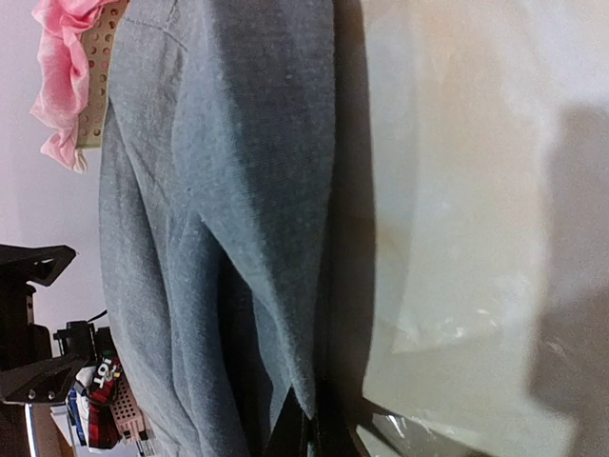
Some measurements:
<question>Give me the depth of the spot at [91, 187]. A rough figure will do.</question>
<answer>About 55 cm.</answer>
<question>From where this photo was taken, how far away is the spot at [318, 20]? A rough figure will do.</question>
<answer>About 7 cm.</answer>
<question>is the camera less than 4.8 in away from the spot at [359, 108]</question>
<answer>Yes</answer>
